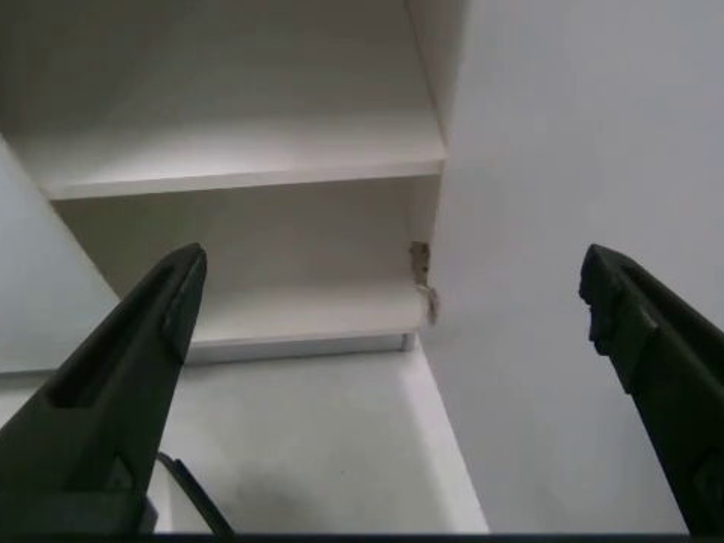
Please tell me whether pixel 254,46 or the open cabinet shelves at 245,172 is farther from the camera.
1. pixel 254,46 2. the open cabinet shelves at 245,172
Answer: 1.
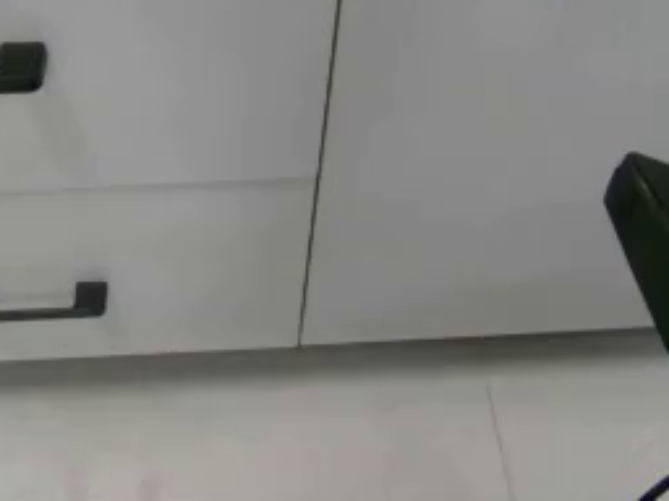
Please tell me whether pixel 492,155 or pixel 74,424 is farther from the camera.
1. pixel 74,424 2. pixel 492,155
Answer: 1.
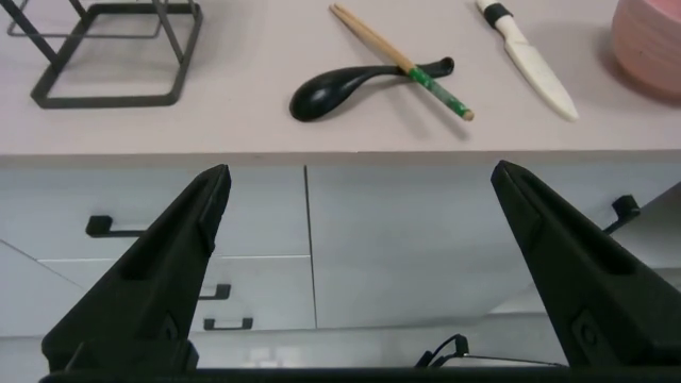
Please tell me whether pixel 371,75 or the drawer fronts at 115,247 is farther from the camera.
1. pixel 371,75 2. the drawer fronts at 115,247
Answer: 2.
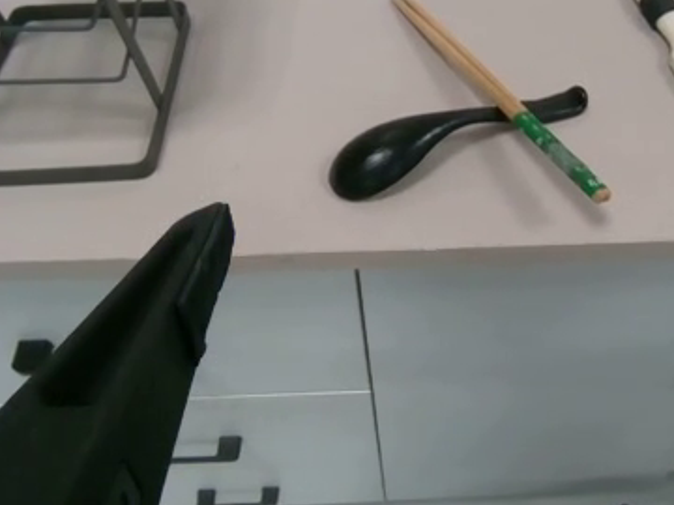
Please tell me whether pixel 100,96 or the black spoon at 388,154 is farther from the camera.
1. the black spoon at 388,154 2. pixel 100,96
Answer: 2.
